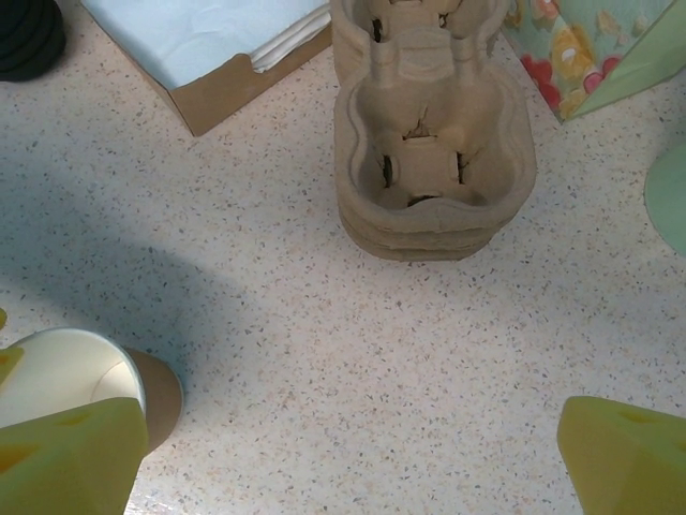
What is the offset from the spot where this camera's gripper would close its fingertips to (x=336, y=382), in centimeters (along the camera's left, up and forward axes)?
(0.7, -4.9, 19.9)

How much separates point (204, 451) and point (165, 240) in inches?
6.02

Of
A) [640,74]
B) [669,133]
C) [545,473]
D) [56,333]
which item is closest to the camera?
[56,333]

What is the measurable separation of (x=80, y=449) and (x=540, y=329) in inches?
11.70

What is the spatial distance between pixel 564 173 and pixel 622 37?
0.328 ft

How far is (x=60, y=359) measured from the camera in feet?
0.763

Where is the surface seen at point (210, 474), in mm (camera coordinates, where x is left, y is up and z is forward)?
(89, -141, 277)

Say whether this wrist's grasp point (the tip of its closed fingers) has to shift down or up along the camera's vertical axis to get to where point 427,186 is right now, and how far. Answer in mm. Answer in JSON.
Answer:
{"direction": "up", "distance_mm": 81}

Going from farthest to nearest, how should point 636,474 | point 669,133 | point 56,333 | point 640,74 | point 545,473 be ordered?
point 669,133, point 640,74, point 545,473, point 56,333, point 636,474

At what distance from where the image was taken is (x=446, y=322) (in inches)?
11.94

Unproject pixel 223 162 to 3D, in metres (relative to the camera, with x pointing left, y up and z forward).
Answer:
(0.096, 0.079, 0.332)

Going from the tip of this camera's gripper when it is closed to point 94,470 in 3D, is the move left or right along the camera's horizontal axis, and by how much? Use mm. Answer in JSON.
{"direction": "left", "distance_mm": 48}

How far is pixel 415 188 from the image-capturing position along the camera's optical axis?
0.258 metres

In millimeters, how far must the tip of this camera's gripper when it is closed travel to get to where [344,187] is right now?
144

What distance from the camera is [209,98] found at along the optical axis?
1.008 ft

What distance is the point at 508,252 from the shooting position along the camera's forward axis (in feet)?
1.038

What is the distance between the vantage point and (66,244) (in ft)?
1.032

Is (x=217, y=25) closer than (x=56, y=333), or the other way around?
(x=56, y=333)

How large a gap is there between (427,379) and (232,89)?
0.257m

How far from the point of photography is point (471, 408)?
0.289m

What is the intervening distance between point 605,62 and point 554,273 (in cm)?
14.8

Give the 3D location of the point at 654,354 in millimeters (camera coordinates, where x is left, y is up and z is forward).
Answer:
(-223, -67, 299)

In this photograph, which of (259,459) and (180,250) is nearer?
(259,459)

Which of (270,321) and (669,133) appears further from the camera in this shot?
(669,133)

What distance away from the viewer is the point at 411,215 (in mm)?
211

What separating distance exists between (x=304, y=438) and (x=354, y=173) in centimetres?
18.0

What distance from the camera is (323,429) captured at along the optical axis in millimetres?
284
